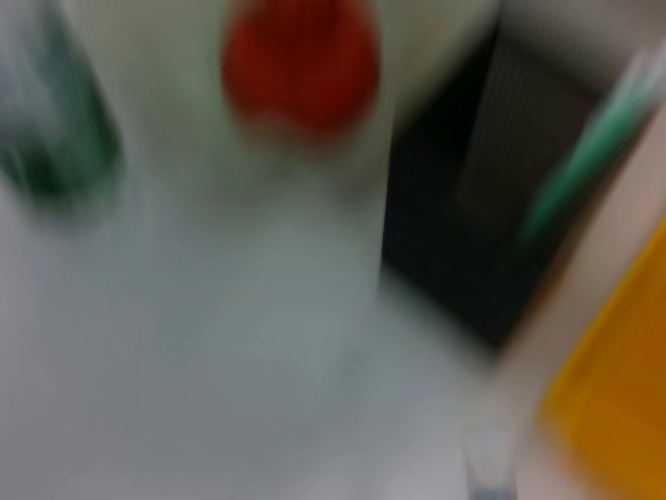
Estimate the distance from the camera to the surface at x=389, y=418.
In this image, the depth of the surface at x=389, y=418 is roughly 28.1 centimeters.
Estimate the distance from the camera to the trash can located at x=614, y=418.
The range from the camera to the trash can located at x=614, y=418 is 28.0 centimeters.
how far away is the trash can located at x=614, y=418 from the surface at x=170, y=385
Taking depth into account, the surface at x=170, y=385 and the trash can located at x=614, y=418 are 19.8 centimeters apart.
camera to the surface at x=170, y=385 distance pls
In camera coordinates, the surface at x=170, y=385 has a depth of 28.7 centimeters.
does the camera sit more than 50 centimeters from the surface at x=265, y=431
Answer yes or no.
no
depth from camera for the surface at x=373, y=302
Seen from the camera, the surface at x=373, y=302 lies at a depth of 30.1 centimeters.
